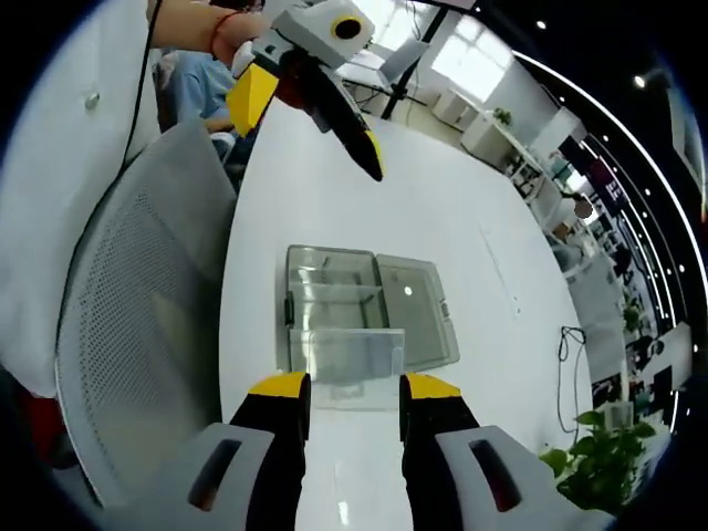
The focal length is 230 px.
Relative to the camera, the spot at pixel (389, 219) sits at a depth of 43.5 centimeters.
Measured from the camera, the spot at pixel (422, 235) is 44.7 centimeters away.
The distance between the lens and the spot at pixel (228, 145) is 67.5 centimeters.
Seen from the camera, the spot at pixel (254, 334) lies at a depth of 25.1 centimeters.
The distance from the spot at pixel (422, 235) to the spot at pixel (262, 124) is 46.2 centimeters.
